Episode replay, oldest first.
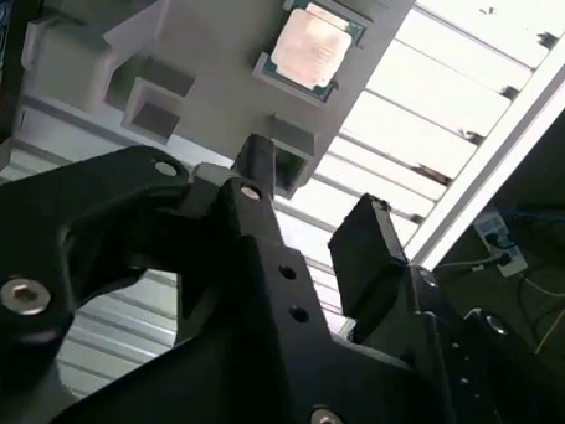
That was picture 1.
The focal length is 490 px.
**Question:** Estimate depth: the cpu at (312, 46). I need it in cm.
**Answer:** About 31.5 centimetres

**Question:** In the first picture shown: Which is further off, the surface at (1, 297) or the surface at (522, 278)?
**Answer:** The surface at (522, 278)

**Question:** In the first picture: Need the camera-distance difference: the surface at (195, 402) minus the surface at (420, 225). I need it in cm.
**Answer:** About -34.5 centimetres

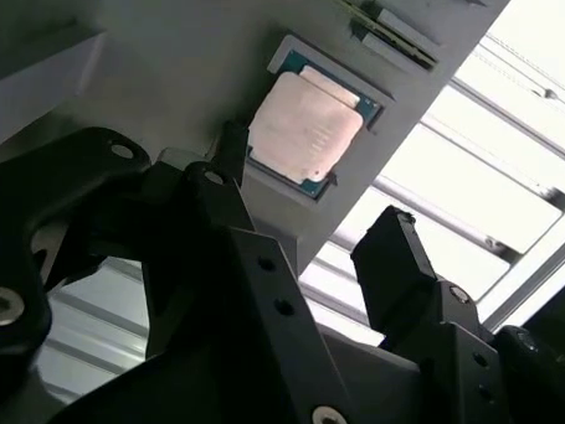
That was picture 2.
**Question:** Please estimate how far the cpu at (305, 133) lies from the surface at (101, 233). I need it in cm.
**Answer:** About 13.5 centimetres

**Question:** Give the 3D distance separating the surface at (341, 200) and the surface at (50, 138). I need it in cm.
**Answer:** About 14.8 centimetres

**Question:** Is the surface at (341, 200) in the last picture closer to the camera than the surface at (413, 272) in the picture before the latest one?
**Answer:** Nope

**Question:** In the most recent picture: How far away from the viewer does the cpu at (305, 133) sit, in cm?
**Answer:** About 22.0 centimetres

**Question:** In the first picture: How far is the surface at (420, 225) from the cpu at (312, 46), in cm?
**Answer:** About 17.9 centimetres

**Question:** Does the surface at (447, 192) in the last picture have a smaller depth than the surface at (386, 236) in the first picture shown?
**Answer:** Nope

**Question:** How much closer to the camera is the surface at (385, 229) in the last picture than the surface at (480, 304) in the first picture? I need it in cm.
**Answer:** 135.7 centimetres

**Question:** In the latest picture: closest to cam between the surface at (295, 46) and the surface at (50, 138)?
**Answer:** The surface at (295, 46)

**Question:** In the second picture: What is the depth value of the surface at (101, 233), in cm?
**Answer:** About 9.9 centimetres

